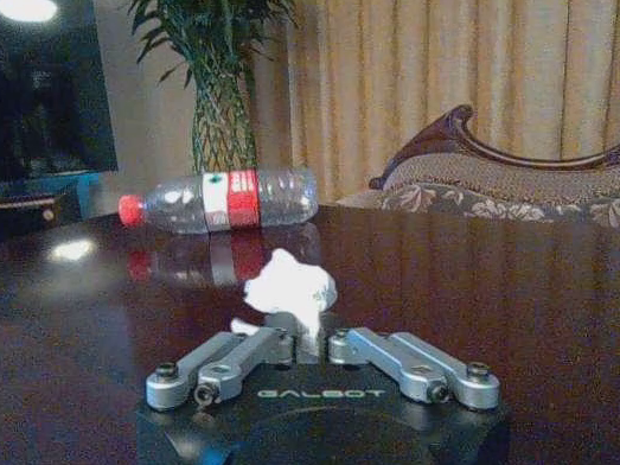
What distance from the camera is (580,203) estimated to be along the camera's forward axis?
1311 millimetres

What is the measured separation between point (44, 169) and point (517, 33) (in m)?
2.17

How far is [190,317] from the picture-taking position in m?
0.30

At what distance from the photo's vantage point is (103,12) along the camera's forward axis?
2.35m

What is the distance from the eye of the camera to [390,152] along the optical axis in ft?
7.74

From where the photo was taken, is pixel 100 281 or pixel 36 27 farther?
pixel 36 27

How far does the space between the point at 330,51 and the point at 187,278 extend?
7.320 ft

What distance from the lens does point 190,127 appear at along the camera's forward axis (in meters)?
2.83

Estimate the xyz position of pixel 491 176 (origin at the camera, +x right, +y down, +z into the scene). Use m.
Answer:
(0.589, -0.185, 1.537)

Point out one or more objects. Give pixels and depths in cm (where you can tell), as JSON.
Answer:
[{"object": "crumpled white paper", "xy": [291, 288]}, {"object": "bottle", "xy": [223, 199], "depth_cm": 46.8}, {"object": "dark screen", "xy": [5, 71], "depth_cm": 196.0}]

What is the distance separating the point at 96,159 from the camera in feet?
7.19

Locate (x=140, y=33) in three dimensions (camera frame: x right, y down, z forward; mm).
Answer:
(-949, -1116, 2505)

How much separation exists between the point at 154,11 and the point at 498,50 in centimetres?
149.5

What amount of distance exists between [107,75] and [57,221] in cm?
88.3

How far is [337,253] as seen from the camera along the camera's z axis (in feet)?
1.29

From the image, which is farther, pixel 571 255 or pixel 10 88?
pixel 10 88

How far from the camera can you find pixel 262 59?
2.58 metres
